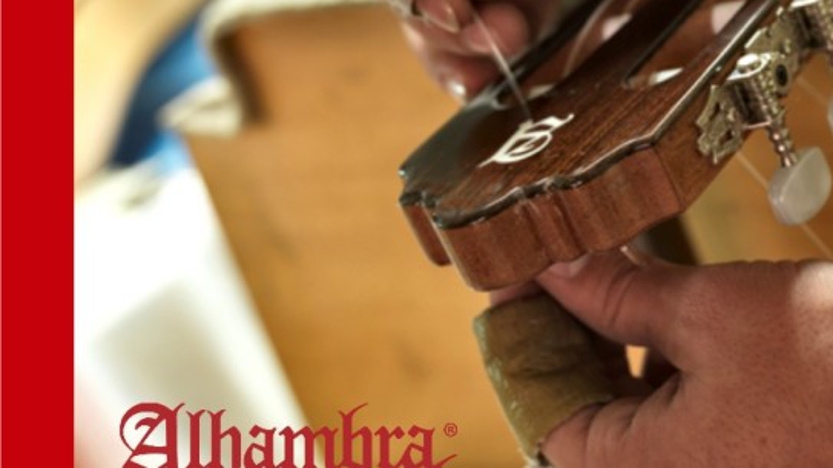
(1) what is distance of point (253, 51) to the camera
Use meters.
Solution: 0.794 meters.
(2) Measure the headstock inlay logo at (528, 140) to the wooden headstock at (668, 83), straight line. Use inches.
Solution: 1.5 inches.
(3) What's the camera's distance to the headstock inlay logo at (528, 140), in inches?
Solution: 20.5 inches.
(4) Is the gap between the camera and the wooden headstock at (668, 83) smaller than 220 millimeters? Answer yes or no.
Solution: No.
